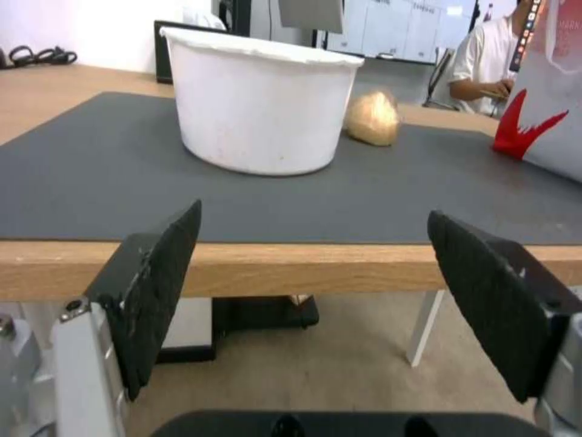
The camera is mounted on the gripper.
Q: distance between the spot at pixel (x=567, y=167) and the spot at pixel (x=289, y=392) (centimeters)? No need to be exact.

about 91 centimeters

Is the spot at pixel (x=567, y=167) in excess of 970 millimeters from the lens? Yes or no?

no

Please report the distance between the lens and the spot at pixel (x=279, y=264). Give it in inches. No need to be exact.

about 9 inches

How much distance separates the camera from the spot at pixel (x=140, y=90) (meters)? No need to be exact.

about 0.57 meters

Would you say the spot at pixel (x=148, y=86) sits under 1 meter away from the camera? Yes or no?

yes

